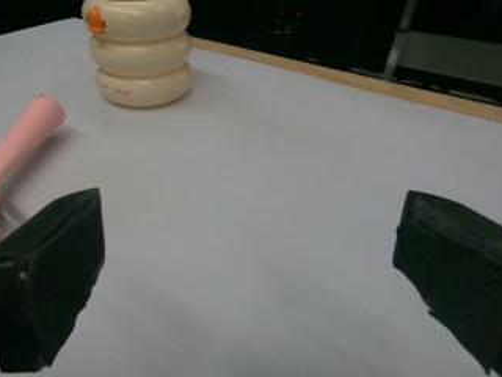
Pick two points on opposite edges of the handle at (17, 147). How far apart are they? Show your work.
Actual size ≈ 2.1 cm
Endpoints: (6, 136), (26, 155)
Size in pixels = sqrt((26 - 6)^2 + (155 - 136)^2) = 28 px
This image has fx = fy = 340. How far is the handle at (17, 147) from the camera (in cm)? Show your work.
Depth = focal length * actual size / size in pixels = 340 * 2.1 / 28 = 25.5 cm
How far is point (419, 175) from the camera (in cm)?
26.5
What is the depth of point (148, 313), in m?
0.174
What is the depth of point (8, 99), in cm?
36.7
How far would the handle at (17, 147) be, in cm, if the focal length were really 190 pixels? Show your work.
Depth = focal length * actual size / size in pixels = 190 * 2.1 / 28 = 14.2 cm
